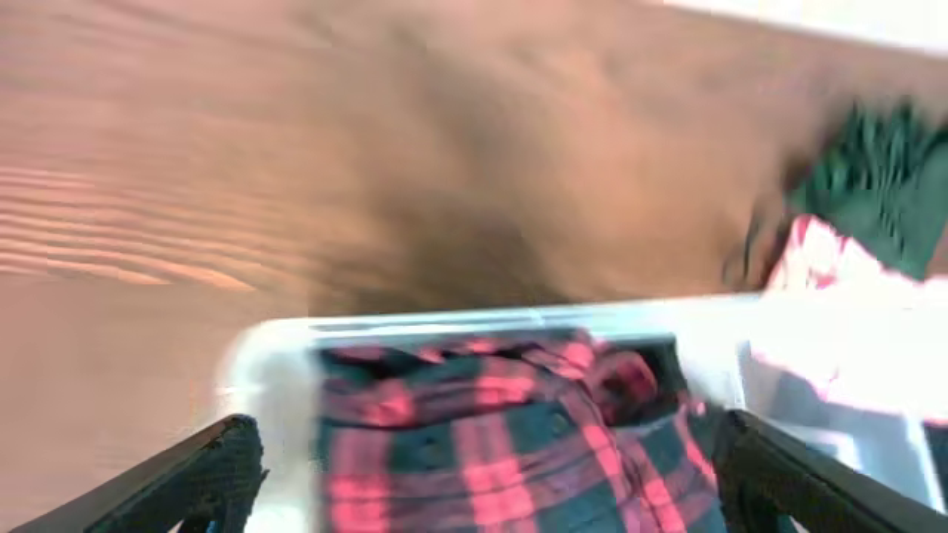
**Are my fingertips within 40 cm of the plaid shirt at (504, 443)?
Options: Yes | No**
Yes

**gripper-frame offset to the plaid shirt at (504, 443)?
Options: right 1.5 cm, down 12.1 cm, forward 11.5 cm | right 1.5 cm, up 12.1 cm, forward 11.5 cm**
right 1.5 cm, down 12.1 cm, forward 11.5 cm

